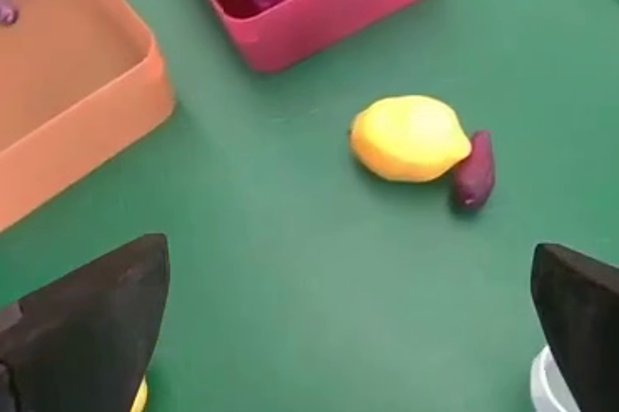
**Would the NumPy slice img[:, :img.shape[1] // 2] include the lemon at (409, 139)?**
No

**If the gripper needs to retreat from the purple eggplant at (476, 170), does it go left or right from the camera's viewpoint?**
Left

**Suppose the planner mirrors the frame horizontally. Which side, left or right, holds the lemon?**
Left

